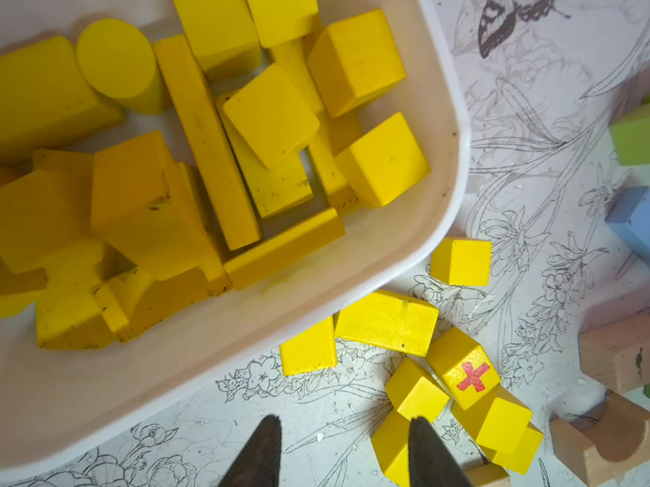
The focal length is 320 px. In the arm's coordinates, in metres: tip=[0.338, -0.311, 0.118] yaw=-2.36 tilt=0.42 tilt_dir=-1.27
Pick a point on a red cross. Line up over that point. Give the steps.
Red cross: at (469, 368)
Spot straight below the gripper: (318, 340)
Gap right in the image ~ 0.088 m
Gap up in the image ~ -0.023 m
Image right, in the arm's axes = (cos(yaw), sin(yaw)) = (cos(-2.36), sin(-2.36)) = (-0.710, -0.704)
Image up, in the arm's axes = (-sin(yaw), cos(yaw)) = (0.704, -0.710)
Move = gap right * image right + gap up * image up = 0.088 * (-0.710, -0.704) + (-0.023) * (0.704, -0.710) = (-0.079, -0.046) m
New position = tip + move = (0.338, -0.311) + (-0.079, -0.046) = (0.259, -0.357) m
Length of the move = sqrt((-0.079)**2 + (-0.046)**2) = 0.091 m
Already lined up (within 0.02 m)? 0.091 >= 0.02, so no
